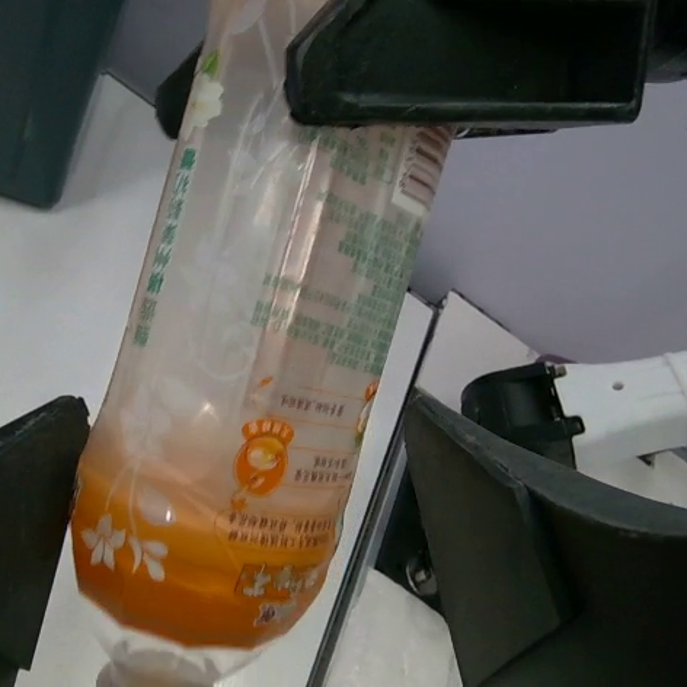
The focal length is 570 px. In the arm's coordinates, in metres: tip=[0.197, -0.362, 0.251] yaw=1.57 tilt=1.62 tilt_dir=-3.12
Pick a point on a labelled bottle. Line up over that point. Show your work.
Labelled bottle: at (217, 462)
Where the gripper would land: (246, 407)
Error right in the image ≈ -0.016 m
Error up in the image ≈ -0.032 m
Image right, in the arm's axes = (cos(yaw), sin(yaw)) = (cos(1.57), sin(1.57)) = (0.001, 1.000)
Image up, in the arm's axes = (-sin(yaw), cos(yaw)) = (-1.000, 0.001)
Move = error right × image right + error up × image up = -0.016 × (0.001, 1.000) + (-0.032) × (-1.000, 0.001) = (0.032, -0.016) m
New position = tip + move = (0.197, -0.362) + (0.032, -0.016) = (0.229, -0.378) m
Length of the move = √(0.032² + (-0.016)²) = 0.036 m
Lined up already (within 0.02 m)? 0.036 ≥ 0.02, so no
